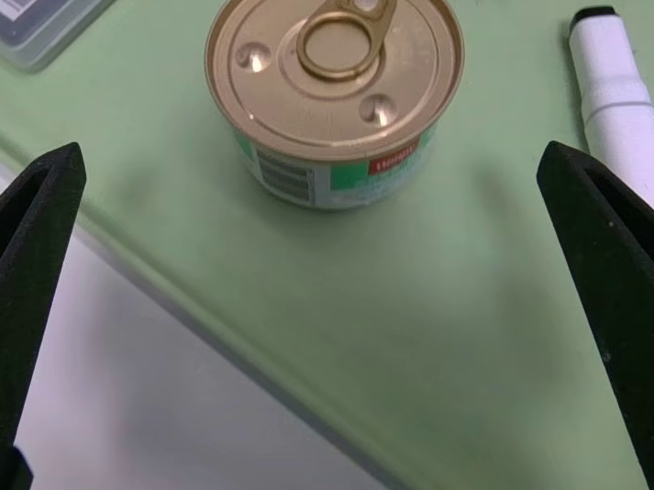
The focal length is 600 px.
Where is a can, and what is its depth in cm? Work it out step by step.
Position in the image: (332, 53)
Edge pixels: (233, 129), (456, 18)
Size in pixels = √((456 − 233)² + (129 − 18)²) = 249 px
Actual size ≈ 6.5 cm
Depth = focal length × actual size ÷ size in pixels = 600 × 6.5 ÷ 249 = 15.7 cm
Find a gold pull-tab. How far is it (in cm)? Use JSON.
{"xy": [360, 5], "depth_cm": 16.0}
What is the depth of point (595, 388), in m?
0.146
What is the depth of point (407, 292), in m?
0.162
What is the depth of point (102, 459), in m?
0.155
